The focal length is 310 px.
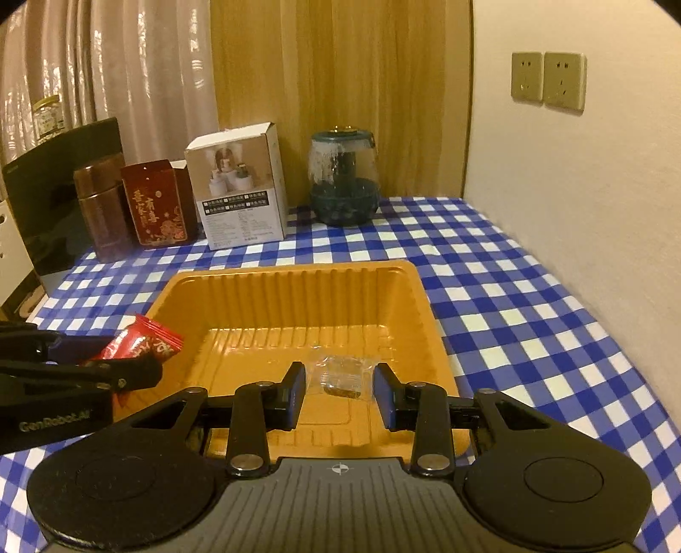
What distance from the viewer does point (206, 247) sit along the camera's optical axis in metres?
0.53

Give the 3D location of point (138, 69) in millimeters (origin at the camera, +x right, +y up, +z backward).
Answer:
(-912, 1020, -944)

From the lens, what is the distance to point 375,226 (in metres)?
0.55

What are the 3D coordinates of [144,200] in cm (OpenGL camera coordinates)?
(-34.8, 16.6, -47.0)

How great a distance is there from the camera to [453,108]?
545 millimetres

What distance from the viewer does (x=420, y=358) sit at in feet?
0.81

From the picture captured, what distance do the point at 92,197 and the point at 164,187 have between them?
0.488 ft

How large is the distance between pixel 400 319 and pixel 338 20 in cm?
53.6

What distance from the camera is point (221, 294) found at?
1.103ft

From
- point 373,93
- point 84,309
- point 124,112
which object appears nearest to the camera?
point 84,309

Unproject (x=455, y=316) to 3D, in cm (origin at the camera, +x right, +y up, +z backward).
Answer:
(13.3, -2.6, -35.2)

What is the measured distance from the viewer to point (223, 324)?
0.35 m

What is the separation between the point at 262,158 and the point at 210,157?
0.08 m

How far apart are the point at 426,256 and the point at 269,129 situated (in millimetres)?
313

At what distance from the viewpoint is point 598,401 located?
9.10 inches

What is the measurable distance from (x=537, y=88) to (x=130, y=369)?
582mm

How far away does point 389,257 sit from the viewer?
0.46 meters

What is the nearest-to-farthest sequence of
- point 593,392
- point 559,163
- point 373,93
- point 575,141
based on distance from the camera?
1. point 593,392
2. point 575,141
3. point 559,163
4. point 373,93

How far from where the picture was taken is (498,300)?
1.223 ft

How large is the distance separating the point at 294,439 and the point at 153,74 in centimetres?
155.5

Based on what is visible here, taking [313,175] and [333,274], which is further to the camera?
[313,175]

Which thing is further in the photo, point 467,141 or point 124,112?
point 124,112

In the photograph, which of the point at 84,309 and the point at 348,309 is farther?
the point at 84,309
